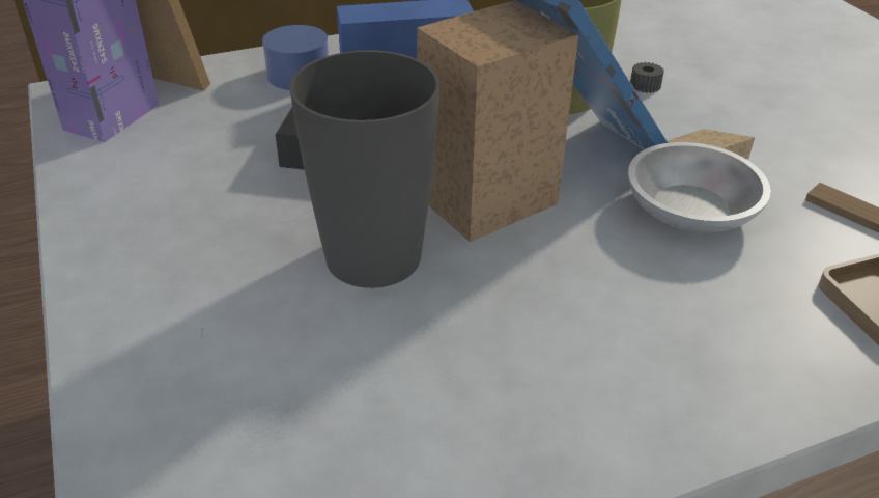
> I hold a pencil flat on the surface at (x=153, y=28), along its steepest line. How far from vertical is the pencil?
13 deg
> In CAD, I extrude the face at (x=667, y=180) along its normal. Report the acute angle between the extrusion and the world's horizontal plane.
53 deg
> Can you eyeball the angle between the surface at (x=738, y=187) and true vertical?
43 deg
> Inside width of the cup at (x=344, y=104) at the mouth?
3 in
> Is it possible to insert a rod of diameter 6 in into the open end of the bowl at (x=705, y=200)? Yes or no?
no
